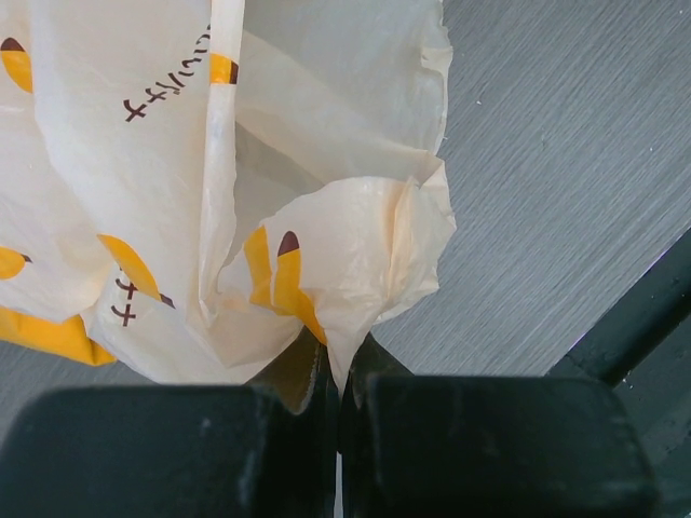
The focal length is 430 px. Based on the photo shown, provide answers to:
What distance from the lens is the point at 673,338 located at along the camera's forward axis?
0.30 metres

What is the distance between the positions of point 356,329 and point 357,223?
0.03m

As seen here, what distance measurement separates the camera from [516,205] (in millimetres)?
311

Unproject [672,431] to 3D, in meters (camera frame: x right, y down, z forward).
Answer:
(0.238, 0.124, 0.306)

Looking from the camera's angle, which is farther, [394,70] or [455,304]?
[455,304]

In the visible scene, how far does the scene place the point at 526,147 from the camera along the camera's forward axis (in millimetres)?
307

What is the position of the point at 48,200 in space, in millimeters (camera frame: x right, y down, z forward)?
(-142, -29, 200)

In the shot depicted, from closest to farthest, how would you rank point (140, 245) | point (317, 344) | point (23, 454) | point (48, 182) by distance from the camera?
point (23, 454) → point (317, 344) → point (140, 245) → point (48, 182)

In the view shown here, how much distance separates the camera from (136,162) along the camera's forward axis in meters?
0.17

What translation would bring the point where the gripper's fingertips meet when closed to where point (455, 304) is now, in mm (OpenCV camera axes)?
(86, 15, 173)

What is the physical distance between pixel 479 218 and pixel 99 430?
0.31 m

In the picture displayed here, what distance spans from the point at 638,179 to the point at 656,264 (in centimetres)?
6.5

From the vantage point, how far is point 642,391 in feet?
1.01

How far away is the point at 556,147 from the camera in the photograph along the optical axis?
305 millimetres

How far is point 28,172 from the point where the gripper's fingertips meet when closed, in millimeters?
167

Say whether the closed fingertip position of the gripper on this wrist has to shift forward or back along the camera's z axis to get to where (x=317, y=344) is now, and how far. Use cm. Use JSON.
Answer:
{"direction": "back", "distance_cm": 4.2}

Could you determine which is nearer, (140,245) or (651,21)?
(140,245)

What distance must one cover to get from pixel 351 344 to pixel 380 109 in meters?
0.23

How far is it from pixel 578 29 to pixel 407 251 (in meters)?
0.29

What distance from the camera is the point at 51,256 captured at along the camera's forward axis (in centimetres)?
20.5

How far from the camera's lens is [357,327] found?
0.343ft

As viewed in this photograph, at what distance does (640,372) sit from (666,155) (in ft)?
0.52

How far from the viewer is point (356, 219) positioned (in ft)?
0.36

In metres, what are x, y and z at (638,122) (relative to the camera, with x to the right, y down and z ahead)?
(0.207, -0.098, 0.297)

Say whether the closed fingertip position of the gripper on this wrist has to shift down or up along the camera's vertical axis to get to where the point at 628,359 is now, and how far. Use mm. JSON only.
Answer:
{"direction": "down", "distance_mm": 56}

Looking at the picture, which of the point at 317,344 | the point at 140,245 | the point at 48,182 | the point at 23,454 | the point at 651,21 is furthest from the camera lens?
the point at 651,21

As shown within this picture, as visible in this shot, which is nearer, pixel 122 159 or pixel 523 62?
pixel 122 159
